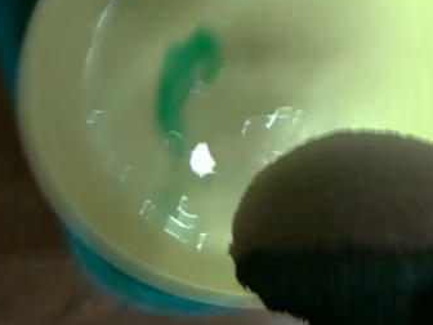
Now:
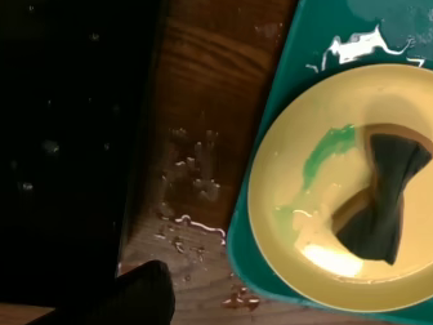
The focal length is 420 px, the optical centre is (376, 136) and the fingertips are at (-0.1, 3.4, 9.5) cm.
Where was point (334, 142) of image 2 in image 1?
[186, 68]
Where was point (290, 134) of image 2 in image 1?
[98, 76]
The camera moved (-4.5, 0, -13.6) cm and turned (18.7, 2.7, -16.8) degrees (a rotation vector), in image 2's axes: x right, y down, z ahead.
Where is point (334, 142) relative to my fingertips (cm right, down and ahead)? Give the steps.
Same point in image 1: (186, 68)
Lens distortion: small
Corrected for the turn = (186, 68) rotated by (-18.7, -2.7, 16.8) degrees = (174, 149)
Shift in x = 174 - 334 = -160 px
Pixels from centre = 174 - 376 = -202 px
Depth = (focal length × move right - pixels from centre × move ahead) / shift = (420 × (-4.5) - (-202) × (-13.6)) / (-160) = (-1890 - 2747.2) / (-160) = -4637.2 / (-160) = 29.0 cm
Right of the camera = (x - centre x) × depth / focal length = (334 - 376) × 29.0 / 420 = -2.9 cm
Down from the camera = (y - centre y) × depth / focal length = (142 - 136) × 29.0 / 420 = 0.4 cm
From the fingertips = (right, down, depth) - fingertips = (-2.9, 0.4, 29.0) - (-0.1, 3.4, 9.5) = (-2.8, -3.0, 19.5) cm
If I closed now, would that point be between the fingertips? no
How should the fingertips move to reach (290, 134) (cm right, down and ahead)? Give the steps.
Same point in image 1: (98, 76)
Lens distortion: small
Corrected for the turn = (98, 76) rotated by (-18.7, -2.7, 16.8) degrees = (86, 130)
Shift in x = 86 - 290 = -204 px
Pixels from centre = 86 - 376 = -290 px
Depth = (focal length × move right - pixels from centre × move ahead) / shift = (420 × (-4.5) - (-290) × (-13.6)) / (-204) = (-1890 - 3944) / (-204) = -5834 / (-204) = 28.6 cm
Right of the camera = (x - centre x) × depth / focal length = (290 - 376) × 28.6 / 420 = -5.9 cm
Down from the camera = (y - centre y) × depth / focal length = (134 - 136) × 28.6 / 420 = -0.1 cm
From the fingertips = (right, down, depth) - fingertips = (-5.9, -0.1, 28.6) - (-0.1, 3.4, 9.5) = (-5.8, -3.5, 19.1) cm
If I closed now, would that point be between the fingertips? no
